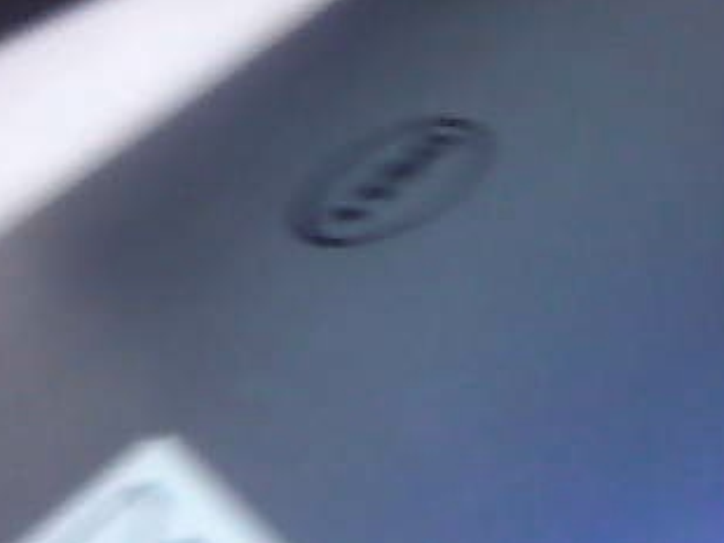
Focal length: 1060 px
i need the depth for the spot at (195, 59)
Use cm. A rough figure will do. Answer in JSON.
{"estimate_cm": 31}

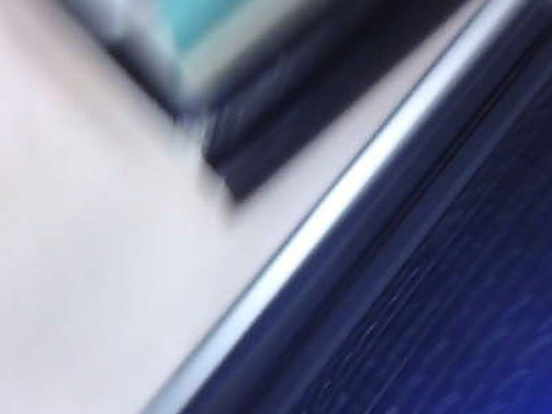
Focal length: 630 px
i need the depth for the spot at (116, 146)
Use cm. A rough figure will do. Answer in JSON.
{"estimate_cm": 35}

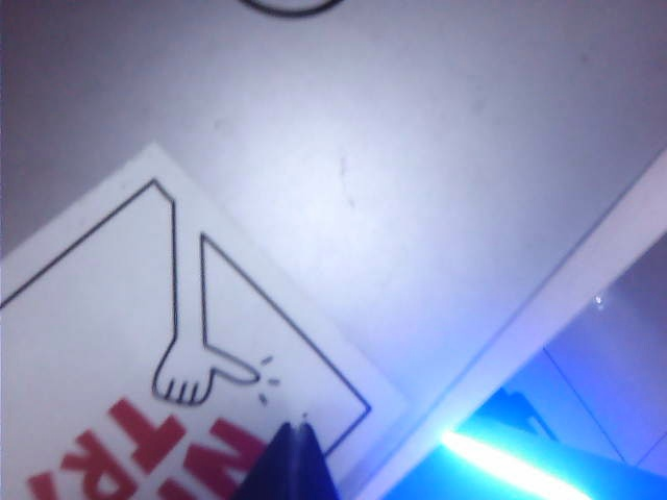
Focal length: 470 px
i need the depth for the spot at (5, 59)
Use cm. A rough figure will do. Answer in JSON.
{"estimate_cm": 13}

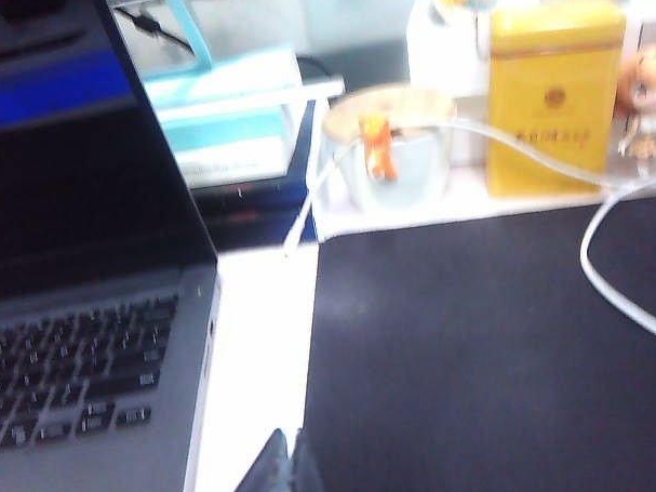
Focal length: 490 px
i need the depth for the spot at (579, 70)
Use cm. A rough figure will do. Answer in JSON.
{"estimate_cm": 33}

